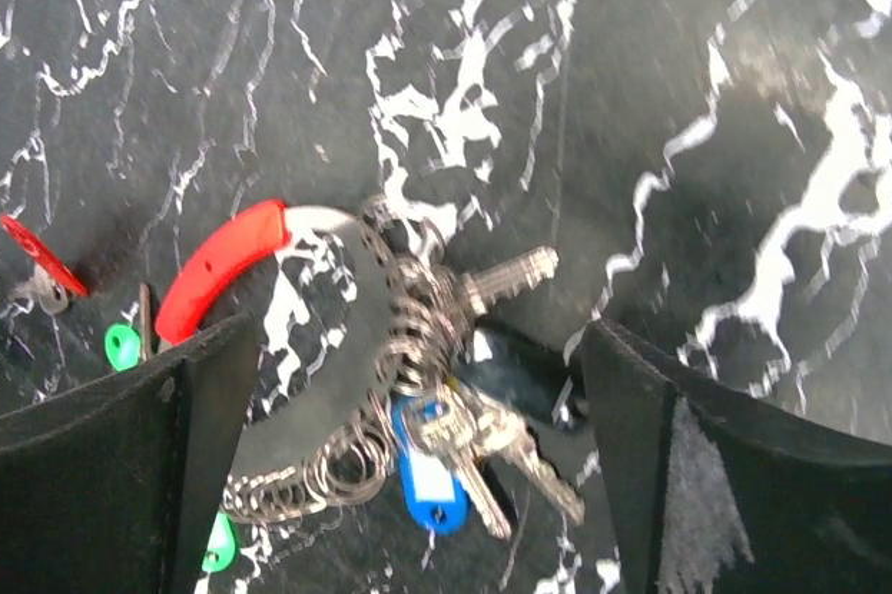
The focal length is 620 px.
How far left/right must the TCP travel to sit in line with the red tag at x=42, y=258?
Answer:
left by 161 millimeters
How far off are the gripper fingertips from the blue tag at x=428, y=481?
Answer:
85 millimeters
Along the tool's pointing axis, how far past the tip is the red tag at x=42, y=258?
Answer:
85 millimeters
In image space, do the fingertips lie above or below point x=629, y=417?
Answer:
above
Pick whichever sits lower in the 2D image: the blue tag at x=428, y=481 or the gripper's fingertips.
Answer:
the blue tag at x=428, y=481
